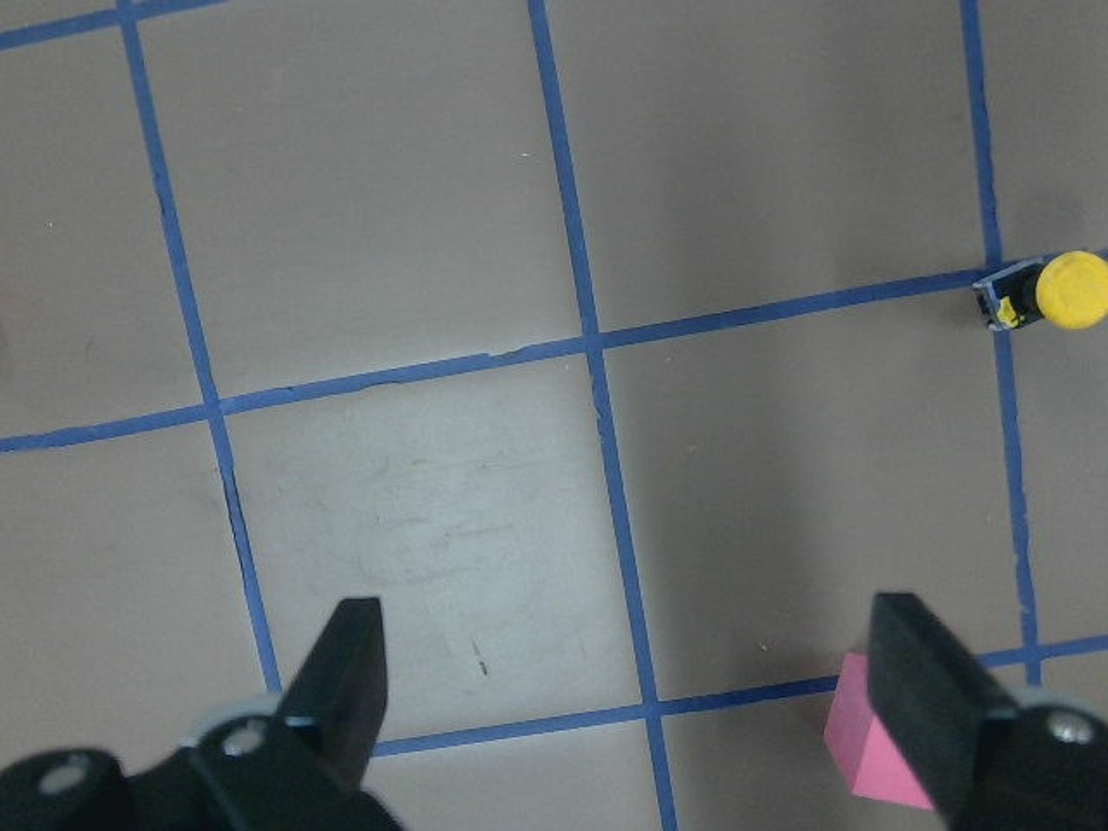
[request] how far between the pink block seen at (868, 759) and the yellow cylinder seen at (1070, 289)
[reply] approx. 27.1 centimetres
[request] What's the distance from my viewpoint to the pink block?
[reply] approx. 45.0 centimetres
